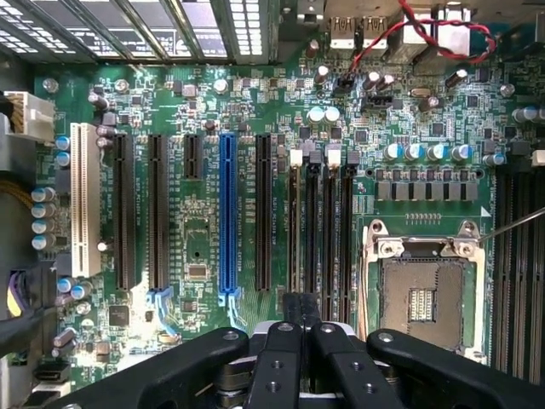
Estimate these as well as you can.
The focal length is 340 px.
distance camera to the blue socket: 19 cm.
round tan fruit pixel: Not found.
distance from camera to the silver processor socket: 20 cm.
